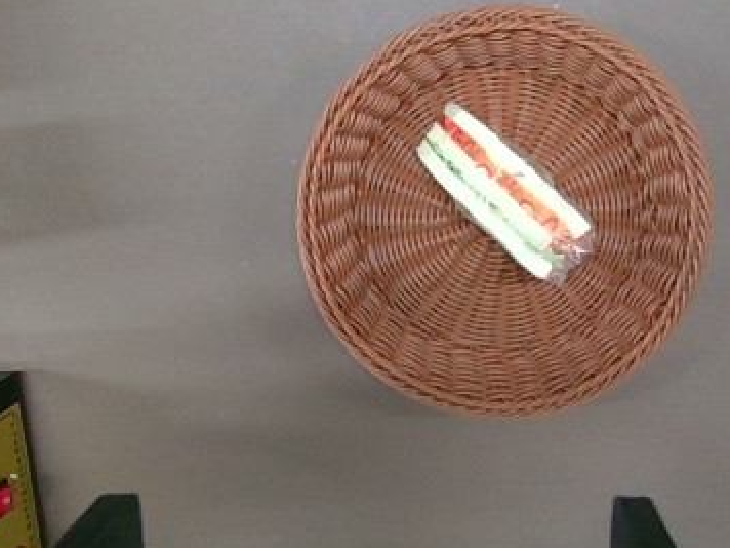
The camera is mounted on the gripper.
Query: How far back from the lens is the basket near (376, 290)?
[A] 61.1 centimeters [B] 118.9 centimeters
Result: [A]
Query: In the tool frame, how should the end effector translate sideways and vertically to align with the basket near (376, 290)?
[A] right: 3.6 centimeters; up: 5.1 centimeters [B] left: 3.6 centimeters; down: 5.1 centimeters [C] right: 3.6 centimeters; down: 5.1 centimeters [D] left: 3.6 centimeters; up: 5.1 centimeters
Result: [B]
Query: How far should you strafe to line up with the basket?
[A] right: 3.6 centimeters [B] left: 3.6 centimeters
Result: [B]
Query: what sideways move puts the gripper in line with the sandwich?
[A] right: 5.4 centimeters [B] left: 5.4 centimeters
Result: [A]
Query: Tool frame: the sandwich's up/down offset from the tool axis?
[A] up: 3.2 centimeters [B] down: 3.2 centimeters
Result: [A]
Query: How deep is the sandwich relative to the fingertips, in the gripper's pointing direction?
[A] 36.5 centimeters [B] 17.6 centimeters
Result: [A]
